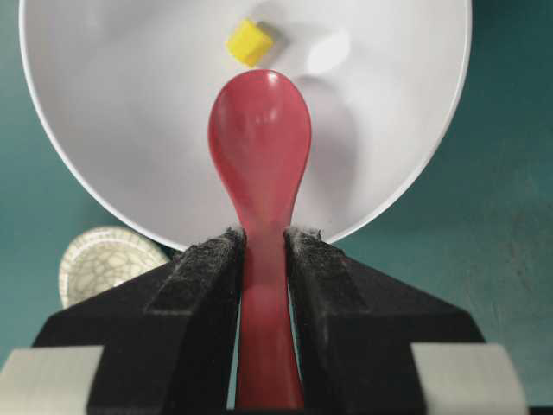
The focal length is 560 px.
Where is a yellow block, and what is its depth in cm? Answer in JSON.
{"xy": [248, 43], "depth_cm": 20.9}
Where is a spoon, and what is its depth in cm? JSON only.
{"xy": [260, 123], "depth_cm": 17.8}
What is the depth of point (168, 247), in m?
0.258
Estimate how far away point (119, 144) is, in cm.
21.0
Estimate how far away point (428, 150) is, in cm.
17.5
